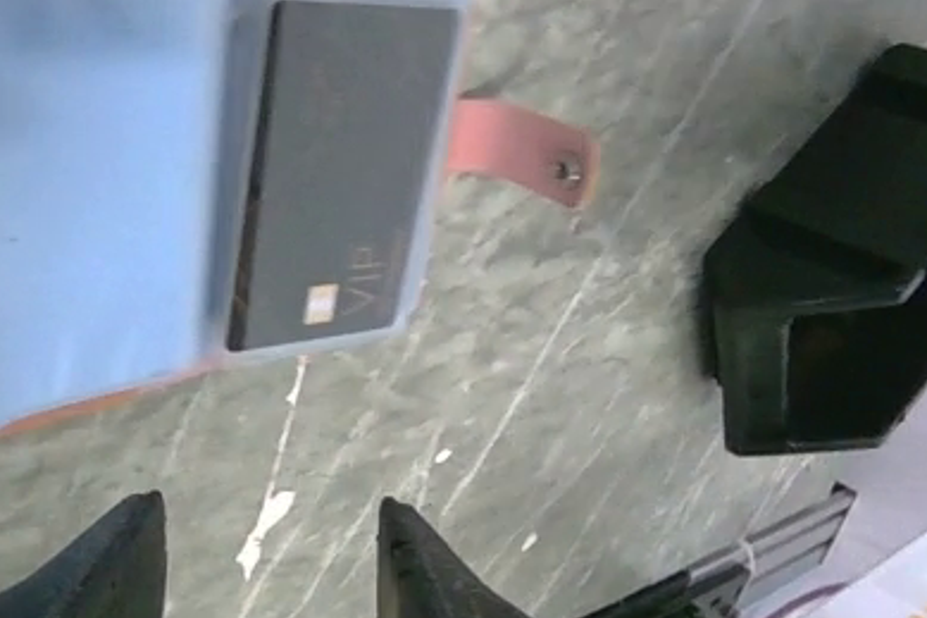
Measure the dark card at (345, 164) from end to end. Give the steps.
Physical span ~ 8.4 cm
Edges: (319, 338), (369, 5)
Apparent span = sqrt((369 - 319)**2 + (338 - 5)**2) = 337 px
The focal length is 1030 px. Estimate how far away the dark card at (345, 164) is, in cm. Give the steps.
Distance = focal length * physical span / apparent span = 1030 * 8.4 / 337 = 25.7 cm
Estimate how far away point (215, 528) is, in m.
0.31
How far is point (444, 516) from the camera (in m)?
0.40
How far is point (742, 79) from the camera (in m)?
0.39
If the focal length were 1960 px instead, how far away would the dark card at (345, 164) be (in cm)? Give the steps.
Distance = focal length * physical span / apparent span = 1960 * 8.4 / 337 = 48.9 cm
